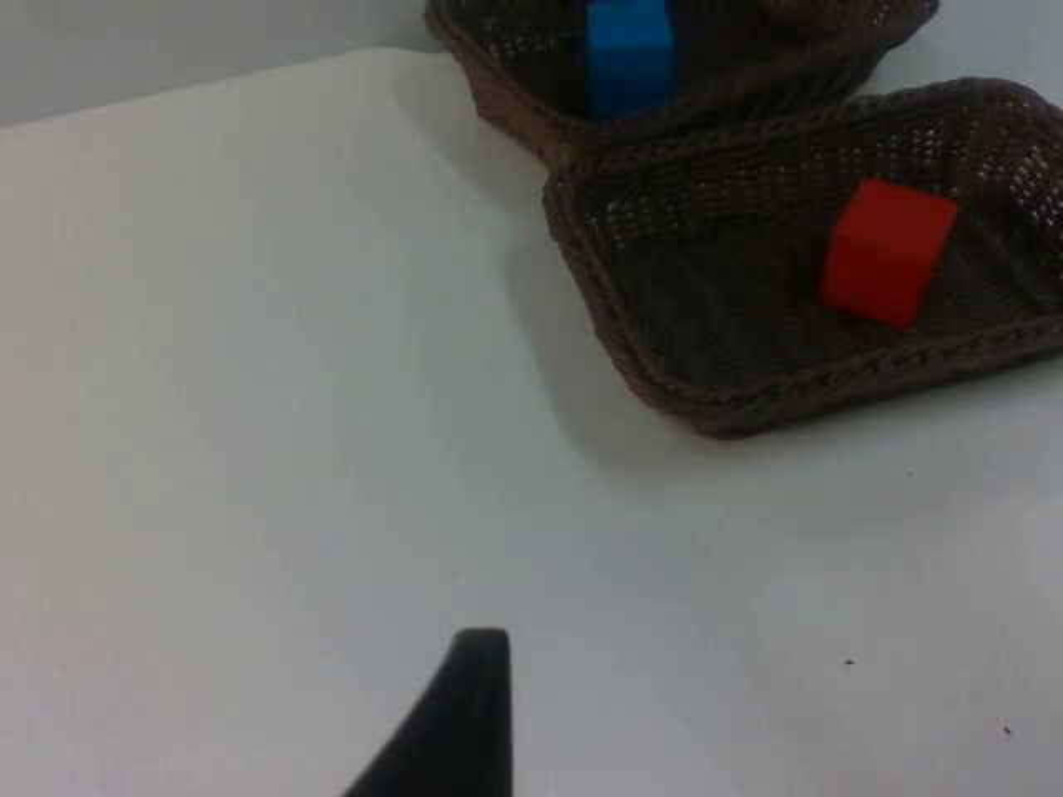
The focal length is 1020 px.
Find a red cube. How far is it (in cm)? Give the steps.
Position in the image: (891, 233)
Edges: (864, 316), (907, 187)
Apparent size = sqrt((907 - 864)**2 + (316 - 187)**2) = 136 px
Real size ~ 6.8 cm
Distance = focal length * real size / apparent size = 1020 * 6.8 / 136 = 51.0 cm
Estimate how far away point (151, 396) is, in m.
0.534
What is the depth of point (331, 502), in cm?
48.8
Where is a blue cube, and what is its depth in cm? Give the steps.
Position in the image: (628, 32)
Edges: (589, 60), (675, 57)
Apparent size = sqrt((675 - 589)**2 + (60 - 57)**2) = 86 px
Real size ~ 5.2 cm
Distance = focal length * real size / apparent size = 1020 * 5.2 / 86 = 61.7 cm
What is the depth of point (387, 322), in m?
0.566
